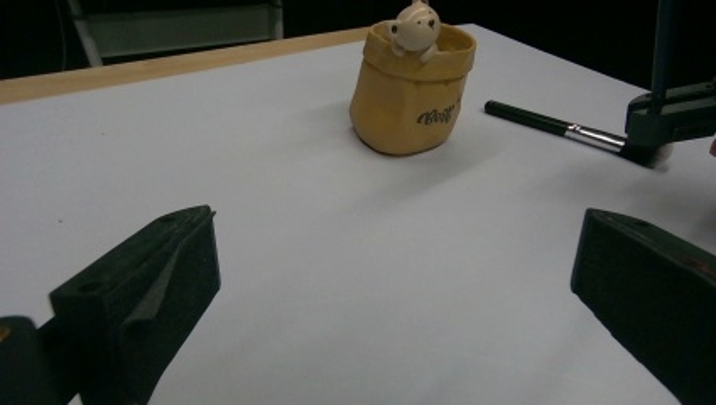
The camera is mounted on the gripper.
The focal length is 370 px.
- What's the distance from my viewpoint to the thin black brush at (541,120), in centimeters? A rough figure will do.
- Depth: 33 cm.
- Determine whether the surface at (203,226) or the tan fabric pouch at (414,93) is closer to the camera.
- Going with the surface at (203,226).
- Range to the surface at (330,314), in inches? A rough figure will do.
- 7 in.
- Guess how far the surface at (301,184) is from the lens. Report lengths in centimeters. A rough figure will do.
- About 24 cm from the camera.
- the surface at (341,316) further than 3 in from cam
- Yes.
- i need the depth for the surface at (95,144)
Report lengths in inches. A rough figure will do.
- 10 in from the camera.
